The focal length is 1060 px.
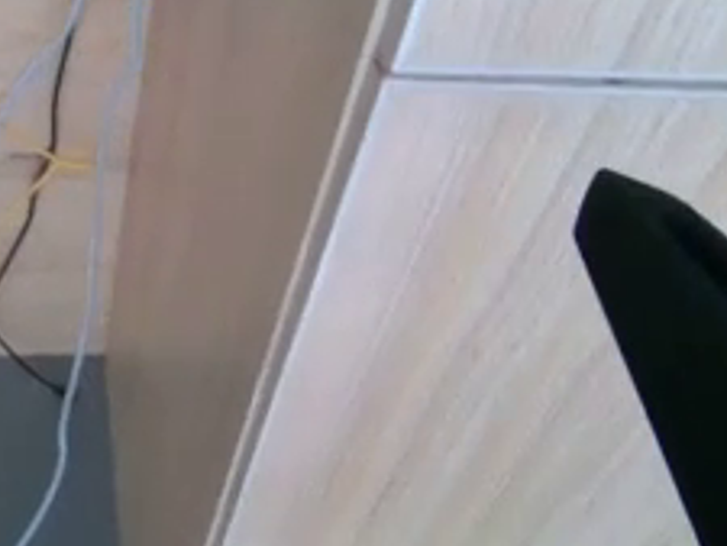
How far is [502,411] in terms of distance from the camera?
1.960 ft

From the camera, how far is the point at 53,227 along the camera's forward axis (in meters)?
1.109

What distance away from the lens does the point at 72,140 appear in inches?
40.33

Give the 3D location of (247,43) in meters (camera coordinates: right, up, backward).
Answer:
(-0.063, 0.123, -0.597)

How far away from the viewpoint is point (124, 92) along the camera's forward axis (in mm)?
997

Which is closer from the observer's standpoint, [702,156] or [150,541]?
[702,156]

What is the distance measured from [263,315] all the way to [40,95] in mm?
527

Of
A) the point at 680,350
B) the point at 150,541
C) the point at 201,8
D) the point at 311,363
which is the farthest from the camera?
the point at 150,541

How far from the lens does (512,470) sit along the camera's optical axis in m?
0.645

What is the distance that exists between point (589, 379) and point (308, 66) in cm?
22.1

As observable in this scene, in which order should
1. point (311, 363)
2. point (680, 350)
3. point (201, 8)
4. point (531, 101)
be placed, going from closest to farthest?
1. point (680, 350)
2. point (531, 101)
3. point (311, 363)
4. point (201, 8)

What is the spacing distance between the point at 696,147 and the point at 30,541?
0.861 meters

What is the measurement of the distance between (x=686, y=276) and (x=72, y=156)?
0.981 m

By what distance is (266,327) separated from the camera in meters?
0.547

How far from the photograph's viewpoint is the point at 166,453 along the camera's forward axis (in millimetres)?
841

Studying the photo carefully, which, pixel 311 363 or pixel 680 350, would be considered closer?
pixel 680 350

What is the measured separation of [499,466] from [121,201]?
583mm

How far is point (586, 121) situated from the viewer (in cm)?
44.7

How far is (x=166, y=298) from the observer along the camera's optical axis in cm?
84.3

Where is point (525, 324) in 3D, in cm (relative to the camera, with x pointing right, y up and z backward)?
(7.2, -2.5, -54.3)

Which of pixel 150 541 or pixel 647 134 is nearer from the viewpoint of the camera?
pixel 647 134

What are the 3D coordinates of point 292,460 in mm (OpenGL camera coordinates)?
(-40, -104, -605)

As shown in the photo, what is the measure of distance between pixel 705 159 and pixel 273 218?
0.608ft
